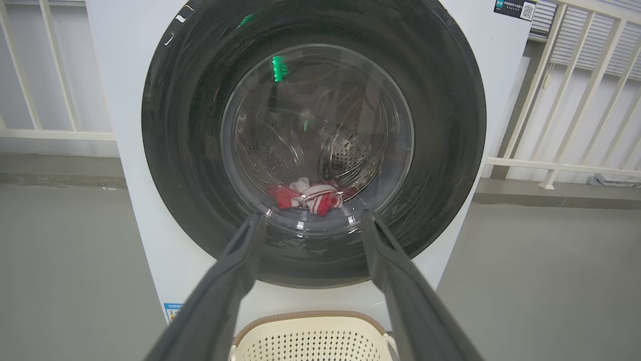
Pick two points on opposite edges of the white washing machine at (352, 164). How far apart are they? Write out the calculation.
Physical span ≈ 49.7 cm
Edge pixels: (122, 164), (481, 164)
Span in pixels = 481 − 122 = 359 px
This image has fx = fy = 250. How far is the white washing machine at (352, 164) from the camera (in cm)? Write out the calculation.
Depth = focal length × physical span / span in pixels = 250 × 49.7 / 359 = 34.6 cm
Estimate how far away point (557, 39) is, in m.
0.912
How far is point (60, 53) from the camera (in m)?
0.838
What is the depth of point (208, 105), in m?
0.307
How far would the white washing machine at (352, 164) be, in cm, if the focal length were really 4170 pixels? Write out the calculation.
Depth = focal length × physical span / span in pixels = 4170 × 49.7 / 359 = 577.3 cm
